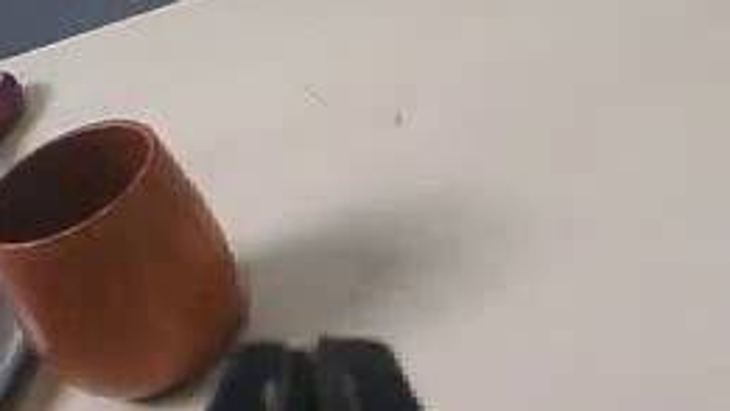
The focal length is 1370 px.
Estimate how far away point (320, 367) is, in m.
0.111
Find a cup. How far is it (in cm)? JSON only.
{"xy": [99, 239], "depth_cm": 42.4}
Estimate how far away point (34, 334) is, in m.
0.446
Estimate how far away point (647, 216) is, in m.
0.449
